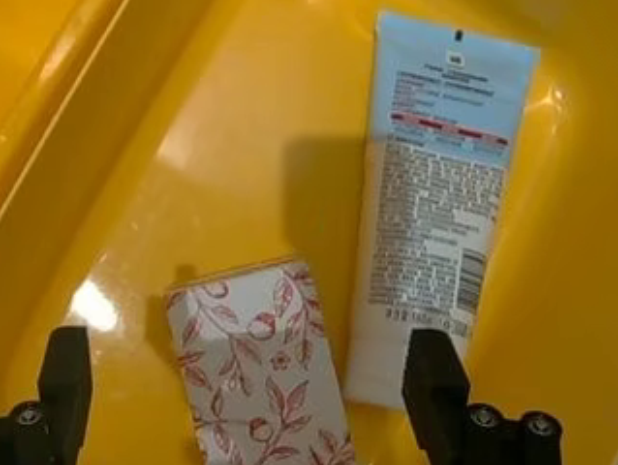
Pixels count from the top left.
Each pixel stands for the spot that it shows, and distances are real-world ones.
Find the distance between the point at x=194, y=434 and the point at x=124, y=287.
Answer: Around 2.9in.
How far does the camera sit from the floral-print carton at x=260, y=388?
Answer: Around 12.7in.
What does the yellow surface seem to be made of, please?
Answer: Glossy plastic
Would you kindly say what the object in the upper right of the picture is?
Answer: A light blue and white squeeze tube
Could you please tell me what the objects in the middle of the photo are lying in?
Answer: A yellow bin or tray
